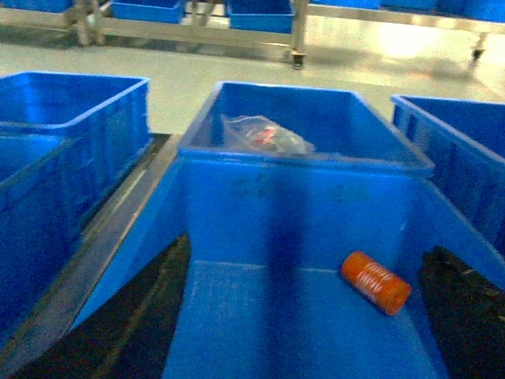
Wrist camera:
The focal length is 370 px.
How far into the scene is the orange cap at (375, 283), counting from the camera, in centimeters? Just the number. 46.1
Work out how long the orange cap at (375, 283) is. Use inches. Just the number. 3.5
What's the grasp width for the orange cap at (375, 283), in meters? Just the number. 0.043
